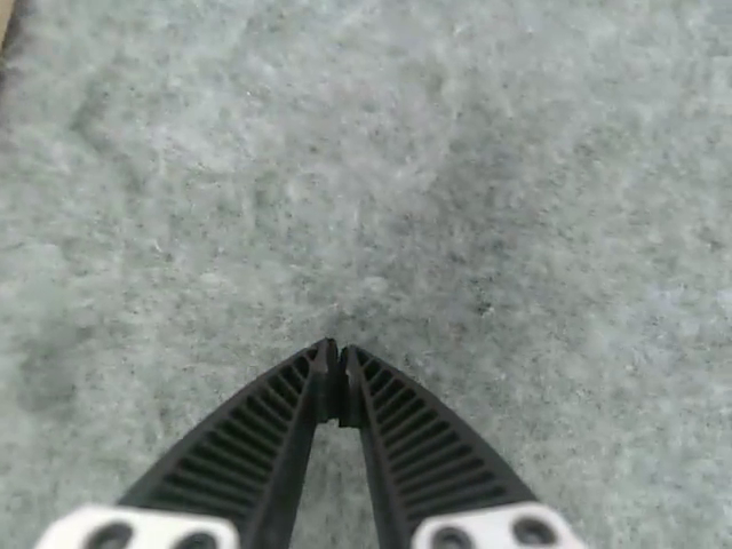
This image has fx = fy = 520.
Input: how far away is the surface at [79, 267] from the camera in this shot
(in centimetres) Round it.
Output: 15 centimetres
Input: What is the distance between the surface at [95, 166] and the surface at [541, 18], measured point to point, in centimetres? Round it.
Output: 16 centimetres
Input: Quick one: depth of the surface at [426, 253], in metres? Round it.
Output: 0.16 metres
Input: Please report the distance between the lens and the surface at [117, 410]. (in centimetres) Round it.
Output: 14 centimetres
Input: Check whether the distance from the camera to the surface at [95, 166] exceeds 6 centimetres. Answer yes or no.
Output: yes
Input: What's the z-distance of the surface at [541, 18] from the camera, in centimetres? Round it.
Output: 19 centimetres
